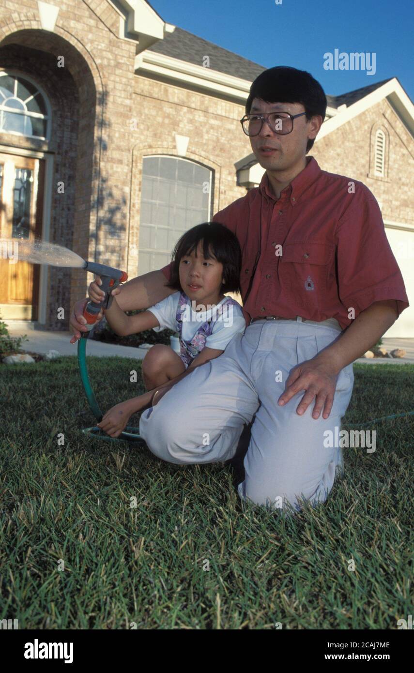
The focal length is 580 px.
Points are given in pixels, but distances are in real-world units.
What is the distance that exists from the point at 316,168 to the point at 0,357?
4.52m

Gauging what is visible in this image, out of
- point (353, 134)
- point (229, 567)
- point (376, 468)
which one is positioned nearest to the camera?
point (229, 567)

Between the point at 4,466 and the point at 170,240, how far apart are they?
8.92m

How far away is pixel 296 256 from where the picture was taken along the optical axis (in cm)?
249

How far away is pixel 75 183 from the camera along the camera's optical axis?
9922mm

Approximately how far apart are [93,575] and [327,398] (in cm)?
106

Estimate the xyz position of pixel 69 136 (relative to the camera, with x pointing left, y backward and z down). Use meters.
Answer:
(2.33, -9.87, -3.38)

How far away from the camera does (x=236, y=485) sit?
2.50m

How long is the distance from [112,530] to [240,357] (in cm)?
99

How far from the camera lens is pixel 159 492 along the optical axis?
2.31 m

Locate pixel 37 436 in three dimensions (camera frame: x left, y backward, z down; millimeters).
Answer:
(887, -3047, 524)

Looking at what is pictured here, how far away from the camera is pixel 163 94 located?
34.9 ft

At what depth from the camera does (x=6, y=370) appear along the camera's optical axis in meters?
5.26

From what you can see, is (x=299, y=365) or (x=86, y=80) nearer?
(x=299, y=365)

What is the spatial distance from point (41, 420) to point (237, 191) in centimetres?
913

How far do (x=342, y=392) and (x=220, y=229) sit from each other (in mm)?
956

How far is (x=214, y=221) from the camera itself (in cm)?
303

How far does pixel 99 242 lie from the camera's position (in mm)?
9289

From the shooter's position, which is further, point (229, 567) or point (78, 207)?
point (78, 207)

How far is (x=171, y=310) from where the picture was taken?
298 centimetres

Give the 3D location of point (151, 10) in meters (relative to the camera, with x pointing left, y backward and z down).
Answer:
(0.87, -9.13, -5.10)

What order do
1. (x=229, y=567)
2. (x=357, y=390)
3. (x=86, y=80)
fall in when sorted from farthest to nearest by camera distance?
1. (x=86, y=80)
2. (x=357, y=390)
3. (x=229, y=567)
